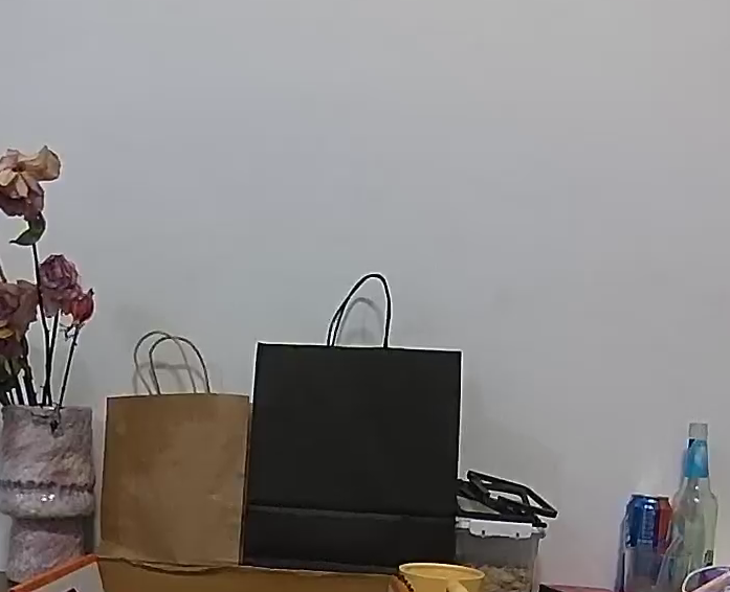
Next: the spot at (305, 576) or the spot at (427, 418), which is closer to the camera?
Answer:
the spot at (305, 576)
distance camera the spot at (533, 30)
Answer:
44.9 inches
Please tell me the depth of the spot at (335, 317) as seen from the camera.
Answer:
41.8 inches
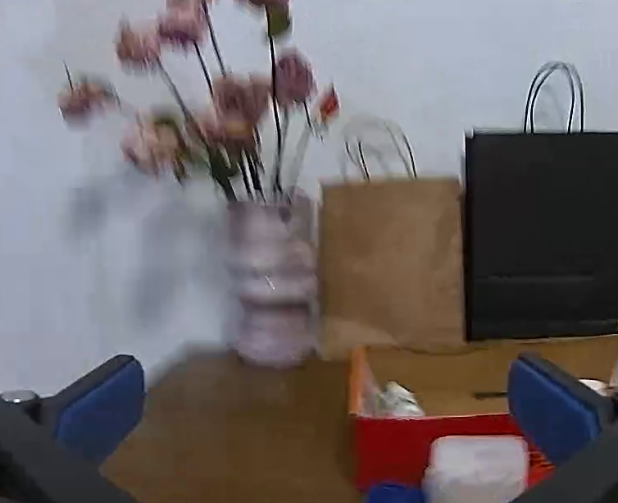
Next: the spot at (113, 113) or the spot at (394, 370), which is closer to the camera?
Answer:
the spot at (394, 370)
distance camera the spot at (172, 373)
Answer:
32.7 inches
Please tell me the depth of the spot at (476, 267) as seen from the camera.
Answer:
31.9 inches
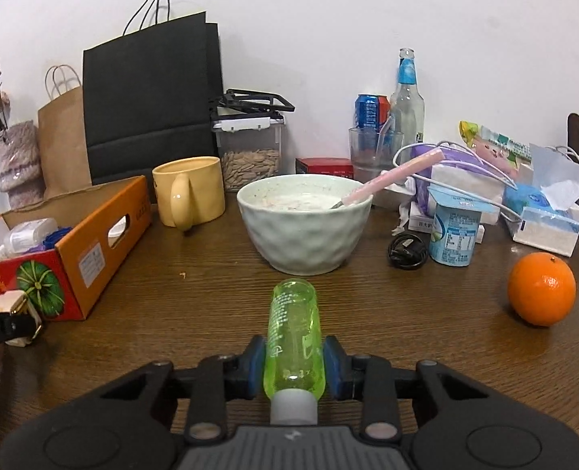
Next: the spot at (106, 233) or the spot at (214, 63), which is closer to the camera?
Answer:
the spot at (106, 233)
distance camera the spot at (455, 455)
Answer:
1.5 inches
Please tell me the depth of the spot at (192, 76) as seen from the camera.
Answer:
16.2 inches
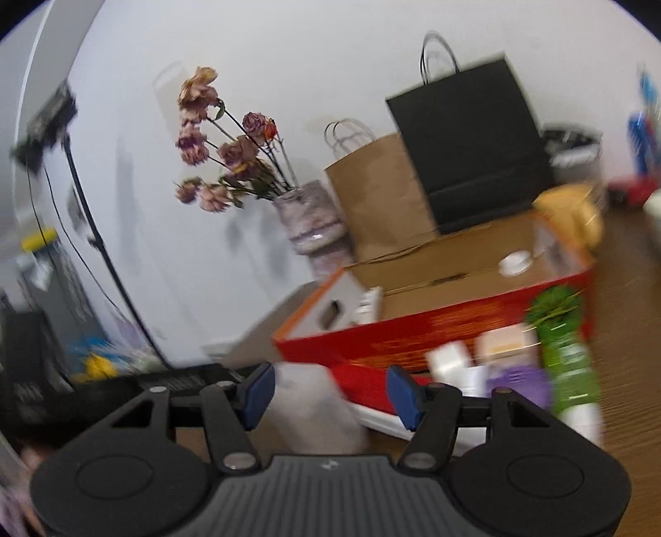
Next: the spot at (285, 222) or the spot at (115, 252), which is closer to the camera?
Answer:
the spot at (285, 222)
distance camera the spot at (491, 124)
Answer:
16.2 inches
Please tell me the depth of the spot at (588, 297) as seen from the camera.
Answer:
7.4 inches
